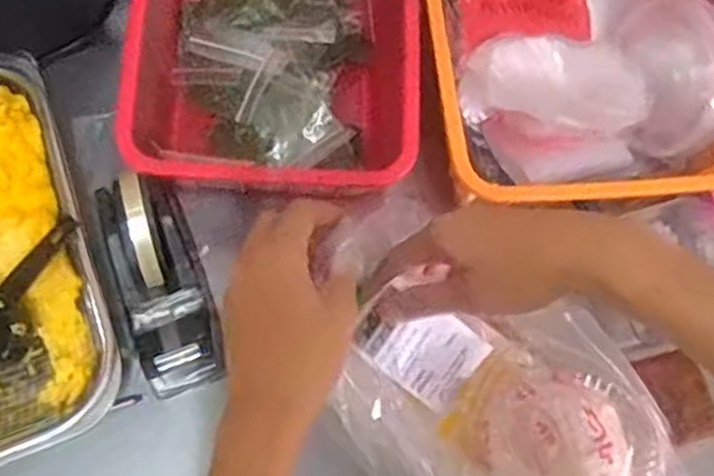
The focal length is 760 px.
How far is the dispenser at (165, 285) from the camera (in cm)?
56.2
